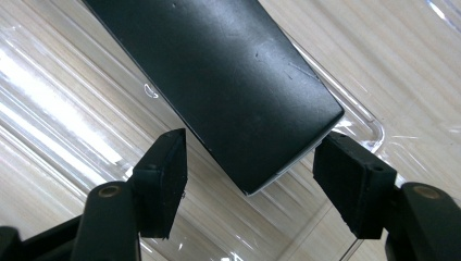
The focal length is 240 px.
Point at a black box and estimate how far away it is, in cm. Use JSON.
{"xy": [217, 82], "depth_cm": 9.2}
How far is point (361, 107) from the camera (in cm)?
15.1
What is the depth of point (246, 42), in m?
0.092
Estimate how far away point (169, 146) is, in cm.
8.3
